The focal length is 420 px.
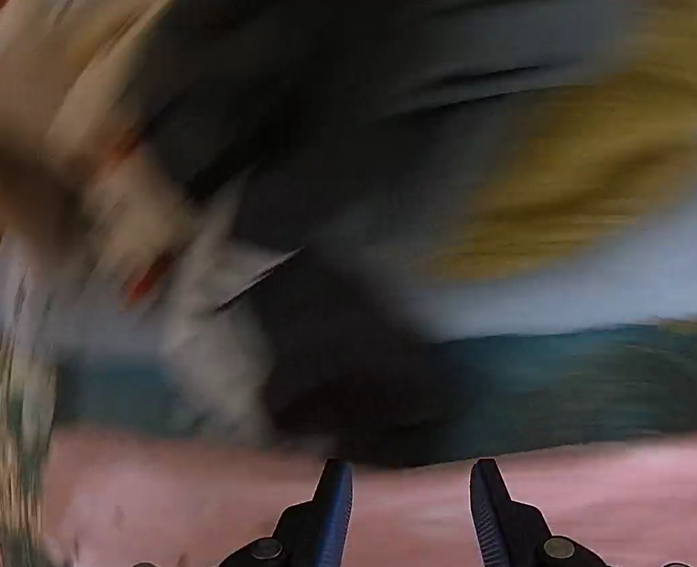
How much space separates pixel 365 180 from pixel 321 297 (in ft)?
0.220

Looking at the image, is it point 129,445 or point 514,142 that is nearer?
point 514,142

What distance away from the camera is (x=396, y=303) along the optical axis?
0.222 m

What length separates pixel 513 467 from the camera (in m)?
0.192

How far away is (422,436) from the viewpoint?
0.236 metres

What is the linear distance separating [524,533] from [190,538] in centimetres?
31.3

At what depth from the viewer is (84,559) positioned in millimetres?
337

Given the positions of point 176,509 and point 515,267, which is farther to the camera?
point 176,509

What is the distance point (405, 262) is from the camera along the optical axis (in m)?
0.214

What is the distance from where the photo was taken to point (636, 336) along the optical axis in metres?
0.203

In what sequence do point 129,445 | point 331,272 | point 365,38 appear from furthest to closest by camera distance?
point 129,445
point 331,272
point 365,38

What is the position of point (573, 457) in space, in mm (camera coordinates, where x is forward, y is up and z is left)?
(180, -88, -117)

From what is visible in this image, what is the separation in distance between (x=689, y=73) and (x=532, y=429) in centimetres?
23.3

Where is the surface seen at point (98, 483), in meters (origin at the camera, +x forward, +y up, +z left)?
(0.346, -0.191, 0.274)

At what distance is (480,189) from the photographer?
0.195m

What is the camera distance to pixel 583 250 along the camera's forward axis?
191mm

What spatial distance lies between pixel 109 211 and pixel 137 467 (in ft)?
0.757

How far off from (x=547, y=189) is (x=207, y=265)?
190 mm

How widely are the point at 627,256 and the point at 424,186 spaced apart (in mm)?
113

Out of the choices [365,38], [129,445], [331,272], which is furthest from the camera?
[129,445]

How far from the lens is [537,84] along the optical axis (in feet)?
0.590

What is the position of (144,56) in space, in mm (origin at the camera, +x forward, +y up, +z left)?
(171, 120, 106)
